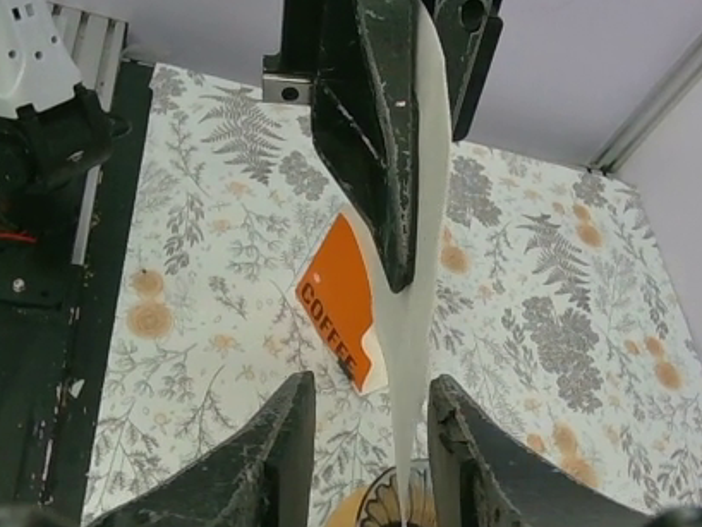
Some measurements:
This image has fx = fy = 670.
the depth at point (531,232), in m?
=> Around 0.871 meters.
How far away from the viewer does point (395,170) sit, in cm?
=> Around 19.6 centimeters.
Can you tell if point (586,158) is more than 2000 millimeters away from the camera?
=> No.
